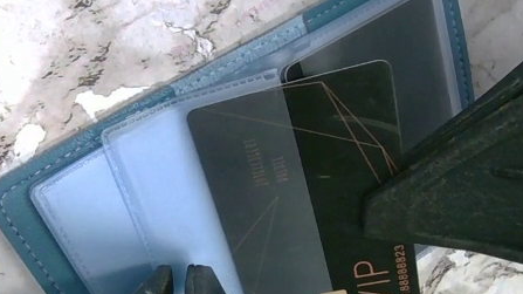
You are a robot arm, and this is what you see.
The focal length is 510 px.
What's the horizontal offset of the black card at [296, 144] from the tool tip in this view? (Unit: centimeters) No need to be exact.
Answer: 3 cm right.
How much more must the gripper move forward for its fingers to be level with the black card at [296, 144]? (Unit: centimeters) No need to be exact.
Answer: Roughly 2 cm.
